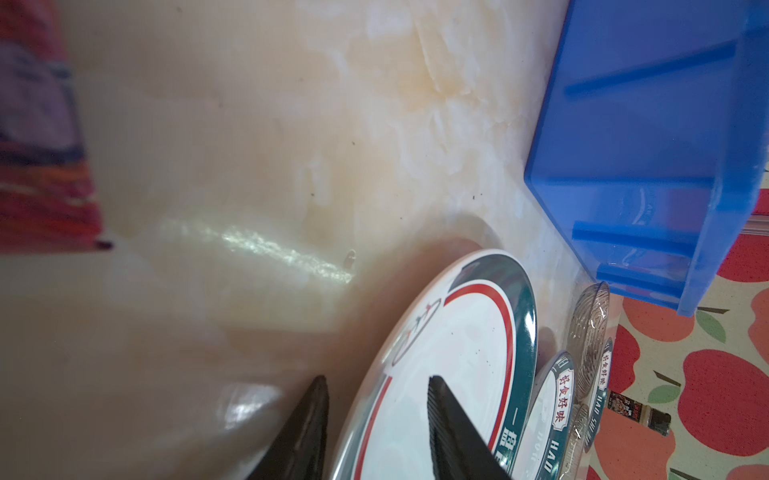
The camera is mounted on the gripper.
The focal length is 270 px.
The sideways correction needed to align the end effector with the plate seen at <463, 335> is 0.048 m right.
In this image, the plastic bin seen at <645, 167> sits on the gripper's right.
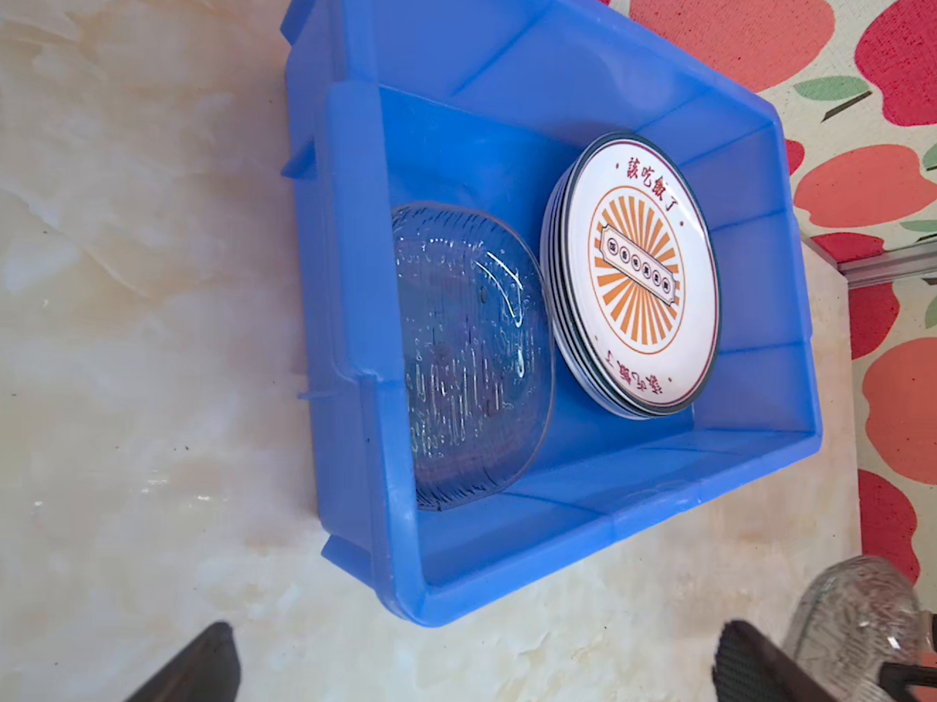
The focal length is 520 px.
The sideways correction needed to align the end effector with the blue plastic bin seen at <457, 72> is 0.009 m left.
In this image, the round white sunburst plate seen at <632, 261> sits on the gripper's right.
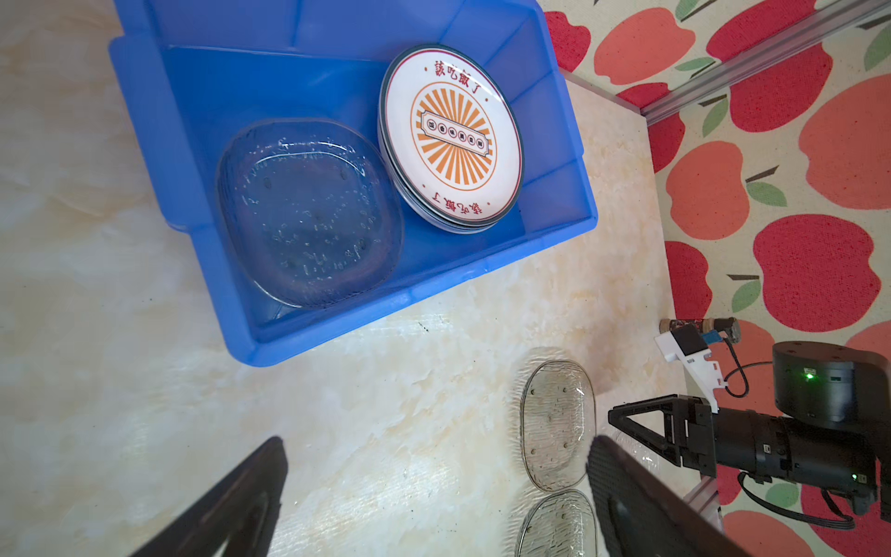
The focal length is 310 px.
The sideways correction needed to align the end effector with the blue plastic bin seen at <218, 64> is 0.177 m left.
In this image, the round white sunburst plate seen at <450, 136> sits on the gripper's right.
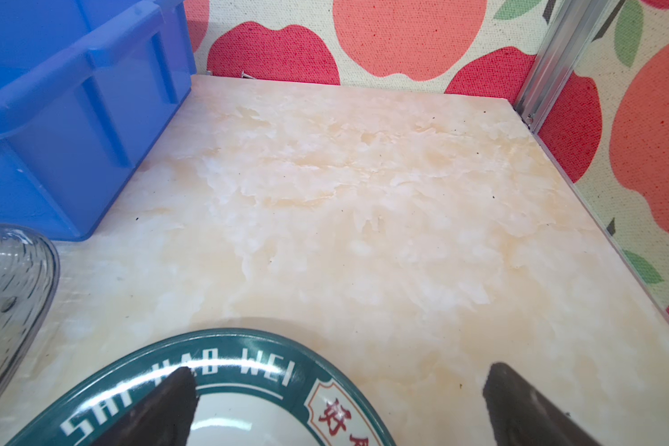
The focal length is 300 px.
The sideways correction needed to align the end effector with the plastic bin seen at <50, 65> is 0.152 m left.
In this image, the lettered plate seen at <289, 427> sits on the gripper's left.
